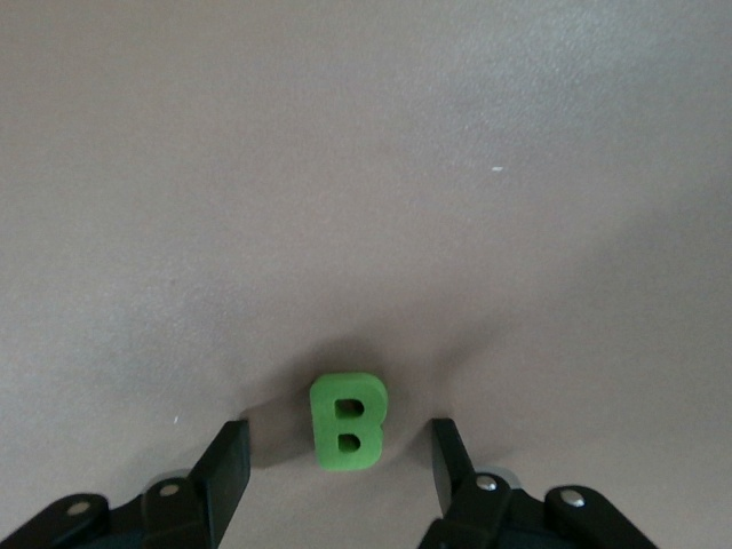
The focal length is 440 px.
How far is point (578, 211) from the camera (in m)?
0.140
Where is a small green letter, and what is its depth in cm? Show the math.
Pixel: (349, 403)
Edge pixels: (348, 373), (348, 469)
Size in pixels = 469 - 373 = 96 px
Actual size ≈ 3.2 cm
Depth = focal length × actual size / size in pixels = 440 × 3.2 / 96 = 14.7 cm
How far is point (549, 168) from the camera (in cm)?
13.9
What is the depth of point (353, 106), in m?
0.140
